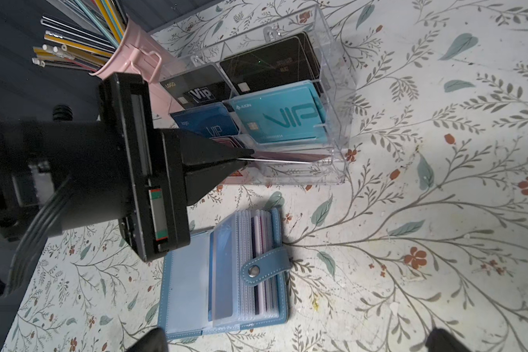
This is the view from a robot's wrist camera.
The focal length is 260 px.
which one is more distant the blue card at x=282, y=114 or the blue-grey card holder at x=209, y=269
the blue-grey card holder
In the actual world, the blue-grey card holder at x=209, y=269 is how far from the blue card at x=282, y=114?
roughly 171 mm
Wider than 40 mm? I mean the blue card at x=282, y=114. Write 1 for yes and 0 for no.
1
